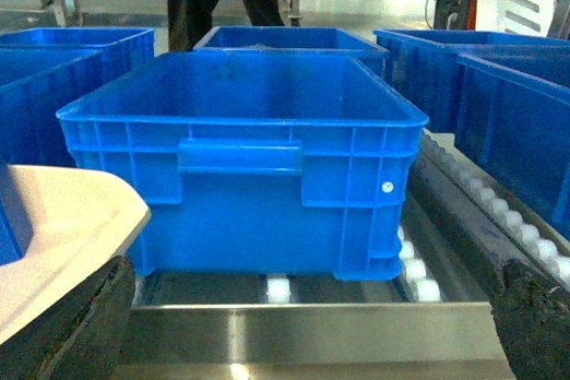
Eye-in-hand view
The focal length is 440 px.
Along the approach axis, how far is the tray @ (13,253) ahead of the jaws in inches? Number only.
5.1
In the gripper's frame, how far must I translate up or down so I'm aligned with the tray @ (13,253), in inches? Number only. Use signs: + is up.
-4.2
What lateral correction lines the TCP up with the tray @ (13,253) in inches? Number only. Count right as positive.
-6.7
